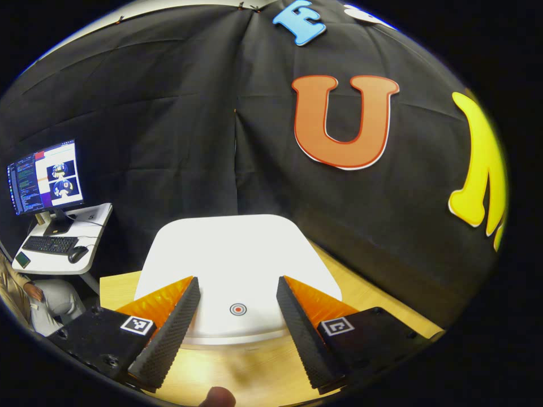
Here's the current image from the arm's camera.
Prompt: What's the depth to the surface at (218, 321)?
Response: Around 116 mm.

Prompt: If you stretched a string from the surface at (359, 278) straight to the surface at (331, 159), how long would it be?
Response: Around 395 mm.

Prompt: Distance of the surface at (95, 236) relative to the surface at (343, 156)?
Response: Around 899 mm.

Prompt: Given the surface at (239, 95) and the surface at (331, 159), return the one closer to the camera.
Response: The surface at (331, 159).

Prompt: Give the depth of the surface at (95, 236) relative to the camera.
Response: Around 442 mm.

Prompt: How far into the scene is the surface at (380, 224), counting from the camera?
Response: Around 360 mm.

